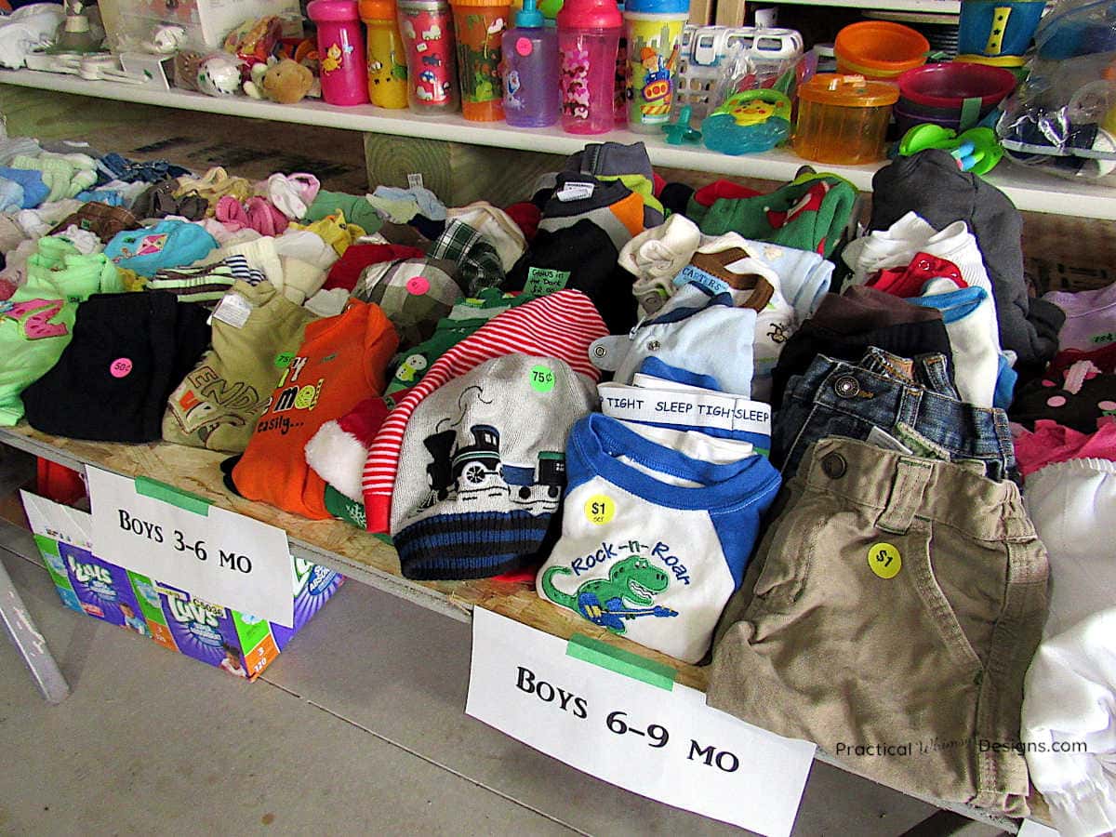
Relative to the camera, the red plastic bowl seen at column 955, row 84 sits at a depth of 1288 mm.
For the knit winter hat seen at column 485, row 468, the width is 137 mm.
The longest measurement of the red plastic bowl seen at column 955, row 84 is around 144 mm.
